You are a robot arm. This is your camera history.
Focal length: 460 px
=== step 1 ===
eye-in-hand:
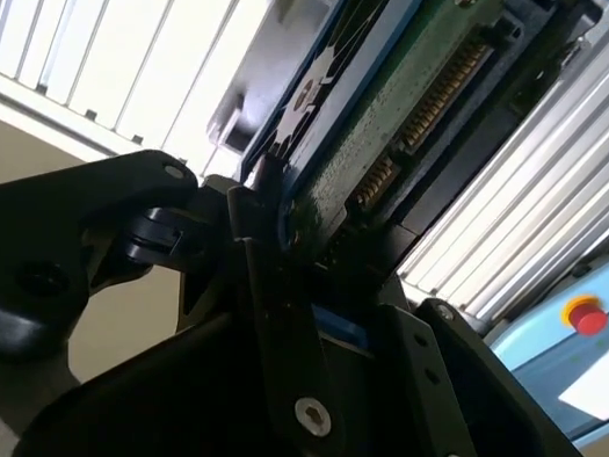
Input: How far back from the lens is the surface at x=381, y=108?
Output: approximately 11.1 cm
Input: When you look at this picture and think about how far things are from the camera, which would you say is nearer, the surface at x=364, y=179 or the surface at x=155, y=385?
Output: the surface at x=155, y=385
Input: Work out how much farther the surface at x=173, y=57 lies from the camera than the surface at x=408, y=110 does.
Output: approximately 23.8 cm
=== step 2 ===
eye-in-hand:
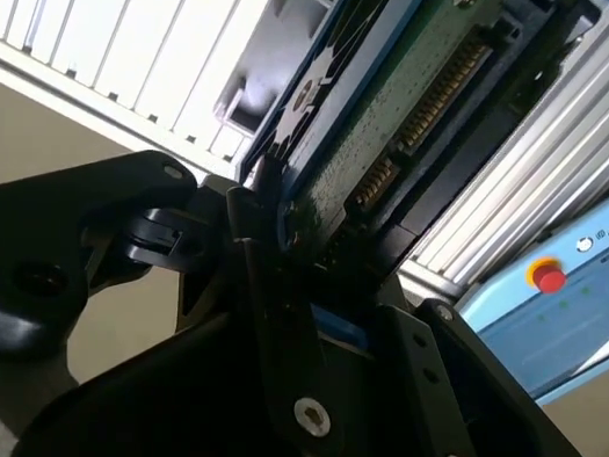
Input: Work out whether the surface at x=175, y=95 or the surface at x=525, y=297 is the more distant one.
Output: the surface at x=525, y=297
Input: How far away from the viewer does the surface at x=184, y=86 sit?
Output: approximately 41.2 cm
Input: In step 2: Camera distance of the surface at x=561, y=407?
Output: approximately 190.3 cm
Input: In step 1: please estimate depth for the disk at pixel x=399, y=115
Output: approximately 10.3 cm
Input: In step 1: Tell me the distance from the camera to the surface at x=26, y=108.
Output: approximately 35.4 cm
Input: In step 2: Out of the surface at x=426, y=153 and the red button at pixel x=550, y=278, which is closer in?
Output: the surface at x=426, y=153
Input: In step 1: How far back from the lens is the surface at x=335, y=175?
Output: approximately 11.8 cm
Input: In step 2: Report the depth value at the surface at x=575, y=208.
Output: approximately 50.0 cm
